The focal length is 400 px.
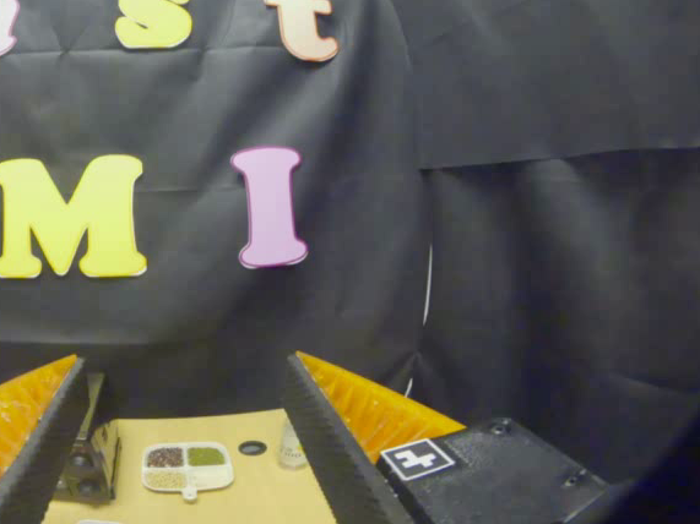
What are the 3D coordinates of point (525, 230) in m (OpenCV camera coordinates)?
(0.396, -0.056, 0.797)

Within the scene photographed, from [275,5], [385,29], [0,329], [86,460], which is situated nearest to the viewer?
[86,460]

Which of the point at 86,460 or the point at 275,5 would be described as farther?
the point at 275,5

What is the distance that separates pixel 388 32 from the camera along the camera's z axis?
0.937 m

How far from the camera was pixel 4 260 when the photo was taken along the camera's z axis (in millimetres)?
612

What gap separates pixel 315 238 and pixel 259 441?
21.35 inches

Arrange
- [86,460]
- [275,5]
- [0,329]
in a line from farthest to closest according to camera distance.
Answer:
[275,5] > [0,329] > [86,460]

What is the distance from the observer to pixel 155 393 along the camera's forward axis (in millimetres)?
810

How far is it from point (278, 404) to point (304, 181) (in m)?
0.654

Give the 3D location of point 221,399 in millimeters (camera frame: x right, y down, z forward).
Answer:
(-285, 403, 898)

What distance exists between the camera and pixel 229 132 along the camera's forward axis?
822mm

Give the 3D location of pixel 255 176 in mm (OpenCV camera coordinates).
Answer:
(-208, -219, 849)

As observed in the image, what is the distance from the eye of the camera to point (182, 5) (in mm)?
708

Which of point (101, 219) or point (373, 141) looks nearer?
point (101, 219)

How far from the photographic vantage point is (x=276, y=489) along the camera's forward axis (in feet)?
1.915

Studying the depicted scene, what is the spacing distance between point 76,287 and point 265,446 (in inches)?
22.49

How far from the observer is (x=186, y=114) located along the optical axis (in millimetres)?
777

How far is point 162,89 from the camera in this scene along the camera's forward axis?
741mm

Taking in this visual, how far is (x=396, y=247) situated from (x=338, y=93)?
459 mm

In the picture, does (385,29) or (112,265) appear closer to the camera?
(112,265)

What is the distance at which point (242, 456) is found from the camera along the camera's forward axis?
676 millimetres

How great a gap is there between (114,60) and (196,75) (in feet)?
0.670

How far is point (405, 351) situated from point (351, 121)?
0.708m
